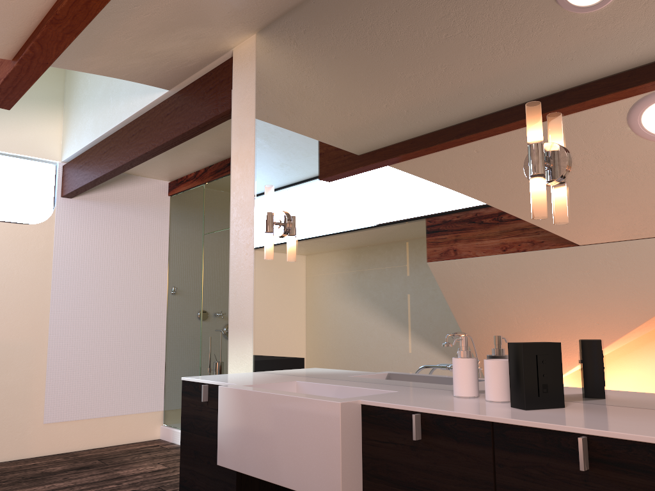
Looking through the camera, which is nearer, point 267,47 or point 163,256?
point 267,47

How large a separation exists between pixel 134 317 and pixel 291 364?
3361mm

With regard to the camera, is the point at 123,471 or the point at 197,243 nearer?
the point at 123,471

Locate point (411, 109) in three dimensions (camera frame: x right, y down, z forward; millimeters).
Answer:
(301, -570, 2027)

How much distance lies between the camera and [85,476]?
4077 mm

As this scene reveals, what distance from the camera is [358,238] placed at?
2156mm

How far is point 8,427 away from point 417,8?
443 cm

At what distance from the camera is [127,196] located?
17.7 ft

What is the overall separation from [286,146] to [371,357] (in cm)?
106

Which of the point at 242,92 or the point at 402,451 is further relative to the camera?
the point at 242,92

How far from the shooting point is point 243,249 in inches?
108

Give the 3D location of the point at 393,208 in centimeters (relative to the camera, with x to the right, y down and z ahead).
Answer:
(24, -22, 204)

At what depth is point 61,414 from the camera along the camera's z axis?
15.9 ft

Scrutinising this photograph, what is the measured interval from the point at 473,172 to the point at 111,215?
426cm

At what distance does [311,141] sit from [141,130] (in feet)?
6.15

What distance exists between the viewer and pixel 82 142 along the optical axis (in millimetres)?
4659

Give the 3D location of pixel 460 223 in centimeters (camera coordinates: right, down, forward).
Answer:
(43, -14, 182)

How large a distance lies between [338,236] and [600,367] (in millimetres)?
1092

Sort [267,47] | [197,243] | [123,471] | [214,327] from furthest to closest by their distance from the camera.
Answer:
[197,243] > [214,327] > [123,471] > [267,47]

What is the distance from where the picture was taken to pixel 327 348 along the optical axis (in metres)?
2.24

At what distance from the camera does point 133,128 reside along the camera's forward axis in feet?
12.9

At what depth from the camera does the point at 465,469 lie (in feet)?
4.38

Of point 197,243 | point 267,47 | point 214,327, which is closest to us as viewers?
point 267,47
